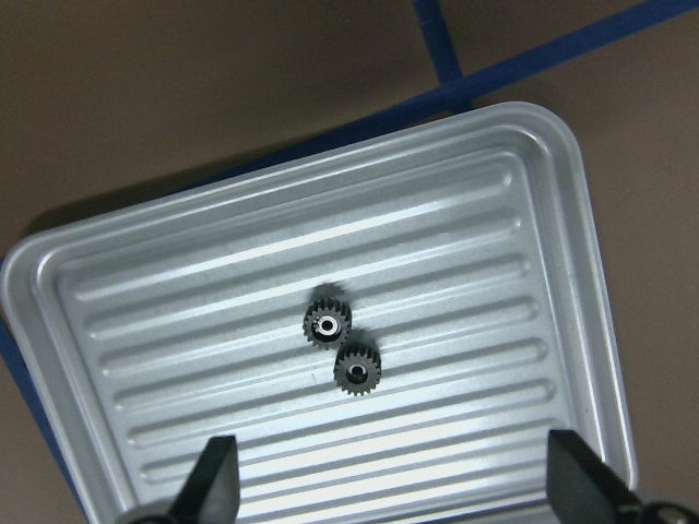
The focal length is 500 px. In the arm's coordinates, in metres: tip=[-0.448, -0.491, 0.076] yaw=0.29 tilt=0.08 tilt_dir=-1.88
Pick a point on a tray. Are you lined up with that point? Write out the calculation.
Tray: at (156, 311)
Spot straight below the gripper: (385, 367)
Error right in the image ≈ -0.106 m
Error up in the image ≈ 0.025 m
Image right, in the arm's axes = (cos(yaw), sin(yaw)) = (cos(0.29), sin(0.29)) = (0.958, 0.286)
Image up, in the arm's axes = (-sin(yaw), cos(yaw)) = (-0.286, 0.958)
Move = error right × image right + error up × image up = -0.106 × (0.958, 0.286) + 0.025 × (-0.286, 0.958) = (-0.109, -0.006) m
Goal = tip + move = (-0.448, -0.491) + (-0.109, -0.006) = (-0.557, -0.497) m
Length of the move = √((-0.109)² + (-0.006)²) = 0.109 m
Lined up (within 0.02 m)? 0.109 ≥ 0.02, so no
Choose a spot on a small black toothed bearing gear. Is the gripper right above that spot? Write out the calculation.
Small black toothed bearing gear: at (329, 316)
Spot straight below the gripper: (385, 367)
Error right in the image ≈ -0.025 m
Error up in the image ≈ 0.026 m
Image right, in the arm's axes = (cos(yaw), sin(yaw)) = (cos(0.29), sin(0.29)) = (0.958, 0.286)
Image up, in the arm's axes = (-sin(yaw), cos(yaw)) = (-0.286, 0.958)
Move = error right × image right + error up × image up = -0.025 × (0.958, 0.286) + 0.026 × (-0.286, 0.958) = (-0.031, 0.018) m
Goal = tip + move = (-0.448, -0.491) + (-0.031, 0.018) = (-0.479, -0.473) m
Length of the move = √((-0.031)² + 0.018²) = 0.036 m
Lined up (within 0.02 m)? 0.036 ≥ 0.02, so no
